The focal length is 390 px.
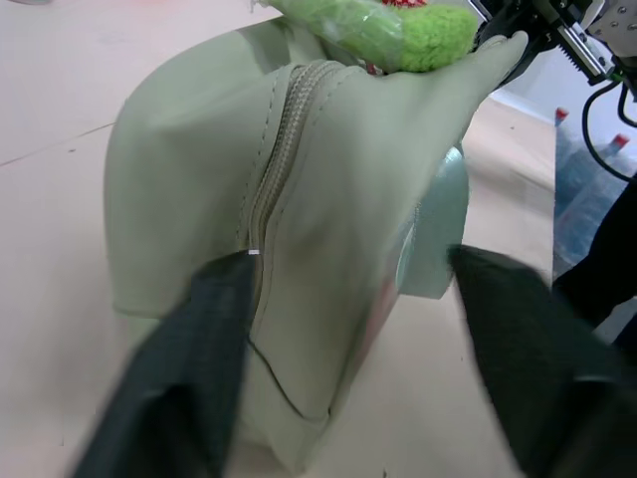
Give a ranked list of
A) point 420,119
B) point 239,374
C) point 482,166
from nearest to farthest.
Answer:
point 239,374, point 420,119, point 482,166

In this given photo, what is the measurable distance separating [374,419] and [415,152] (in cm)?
13.7

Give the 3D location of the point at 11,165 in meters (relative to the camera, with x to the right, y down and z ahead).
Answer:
(-0.208, -0.049, 0.256)

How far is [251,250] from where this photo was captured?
0.11 metres

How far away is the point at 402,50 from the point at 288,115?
43 mm

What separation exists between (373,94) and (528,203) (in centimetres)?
35.0

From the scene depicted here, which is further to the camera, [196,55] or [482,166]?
[482,166]

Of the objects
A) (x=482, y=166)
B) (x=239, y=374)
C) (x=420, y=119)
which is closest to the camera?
(x=239, y=374)

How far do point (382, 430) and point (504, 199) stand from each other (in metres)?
0.29

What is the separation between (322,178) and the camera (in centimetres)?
9.8

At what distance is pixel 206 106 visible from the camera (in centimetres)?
10.2

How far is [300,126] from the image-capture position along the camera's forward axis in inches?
3.85

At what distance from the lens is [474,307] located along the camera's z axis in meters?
0.09

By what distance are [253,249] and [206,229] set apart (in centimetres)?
1.4

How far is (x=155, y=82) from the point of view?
0.375 ft

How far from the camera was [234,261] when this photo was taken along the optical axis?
0.10 m

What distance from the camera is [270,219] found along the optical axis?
0.354ft

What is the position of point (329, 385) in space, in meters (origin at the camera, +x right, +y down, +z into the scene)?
(0.002, 0.043, 0.114)

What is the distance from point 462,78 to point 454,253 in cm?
5.7

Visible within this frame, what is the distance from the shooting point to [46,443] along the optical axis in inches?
5.87

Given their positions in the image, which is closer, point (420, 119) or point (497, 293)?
point (497, 293)

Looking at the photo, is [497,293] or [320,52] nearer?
[497,293]

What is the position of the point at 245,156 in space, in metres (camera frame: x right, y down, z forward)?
(-0.020, -0.021, 0.101)
